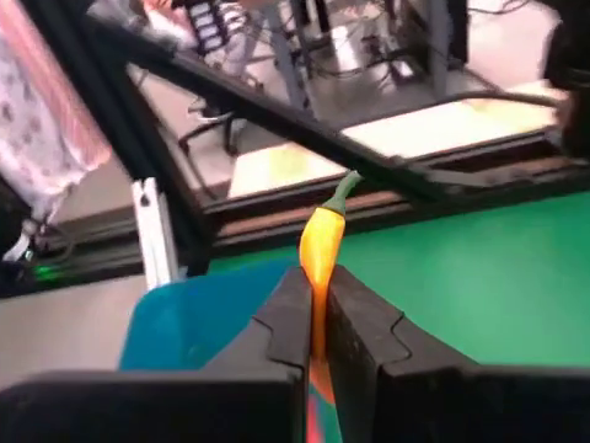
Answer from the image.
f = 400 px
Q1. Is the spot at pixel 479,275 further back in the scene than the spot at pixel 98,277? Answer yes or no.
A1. No.

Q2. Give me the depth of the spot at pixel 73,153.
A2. The spot at pixel 73,153 is at a depth of 255.2 centimetres.

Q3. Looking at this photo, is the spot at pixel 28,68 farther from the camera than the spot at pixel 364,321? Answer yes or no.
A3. Yes.

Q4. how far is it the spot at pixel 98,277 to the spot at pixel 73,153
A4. The Euclidean distance from the spot at pixel 98,277 to the spot at pixel 73,153 measures 254.6 centimetres.

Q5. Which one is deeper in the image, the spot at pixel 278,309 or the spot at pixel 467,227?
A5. Of the spot at pixel 467,227 and the spot at pixel 278,309, the more remote from the camera is the spot at pixel 467,227.

